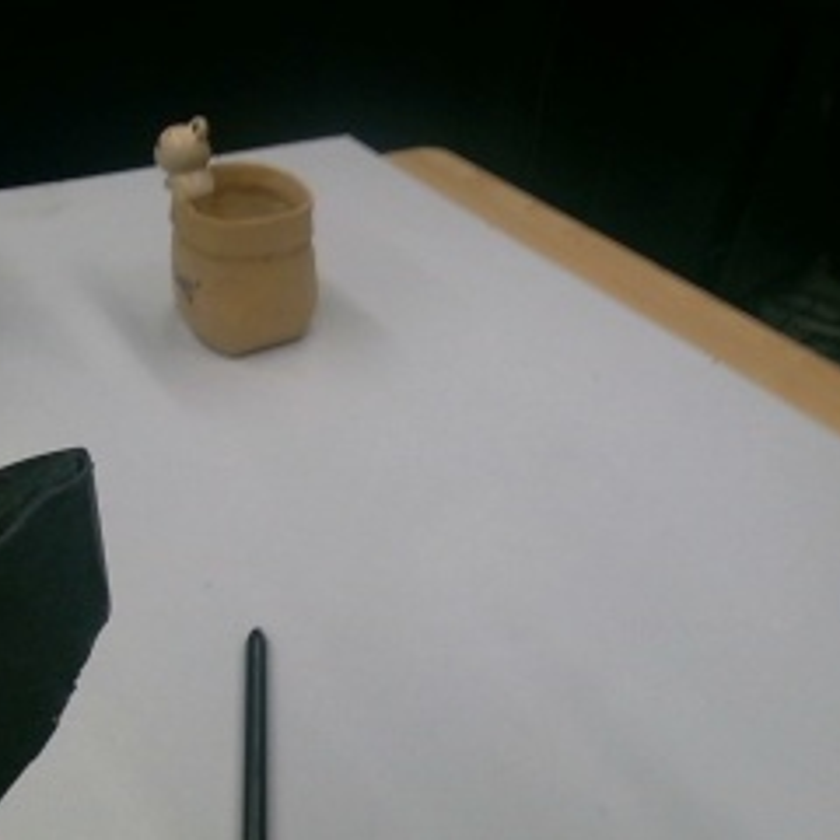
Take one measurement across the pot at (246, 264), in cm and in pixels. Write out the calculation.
True size ≈ 7.1 cm
Opposite edges: (171, 243), (309, 222)
Apparent size = sqrt((309 - 171)^2 + (243 - 222)^2) = 140 px
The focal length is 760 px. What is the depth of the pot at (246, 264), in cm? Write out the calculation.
Distance = focal length * true size / apparent size = 760 * 7.1 / 140 = 38.5 cm
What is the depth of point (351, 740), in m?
0.246
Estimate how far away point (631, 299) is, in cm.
52.5
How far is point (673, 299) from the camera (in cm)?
53.2
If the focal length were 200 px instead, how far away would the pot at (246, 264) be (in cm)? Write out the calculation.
Distance = focal length * true size / apparent size = 200 * 7.1 / 140 = 10.1 cm
